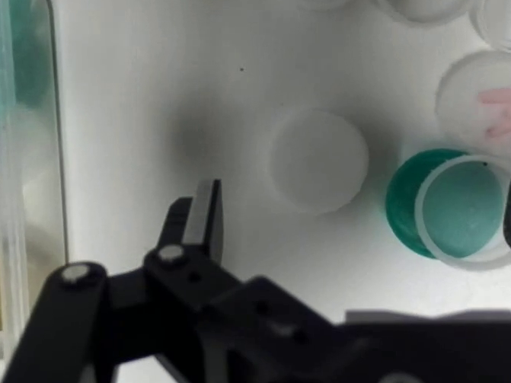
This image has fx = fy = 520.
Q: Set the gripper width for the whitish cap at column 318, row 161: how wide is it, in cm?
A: Looks like 3.9 cm.
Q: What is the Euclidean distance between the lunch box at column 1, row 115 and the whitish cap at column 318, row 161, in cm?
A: It's about 11.3 cm.
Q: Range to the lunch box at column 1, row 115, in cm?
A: Depth: 17.6 cm.
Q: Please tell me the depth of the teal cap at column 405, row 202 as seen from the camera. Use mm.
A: The teal cap at column 405, row 202 sits about 191 mm away.
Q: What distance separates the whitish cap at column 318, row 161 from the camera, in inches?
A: About 7.7 in.
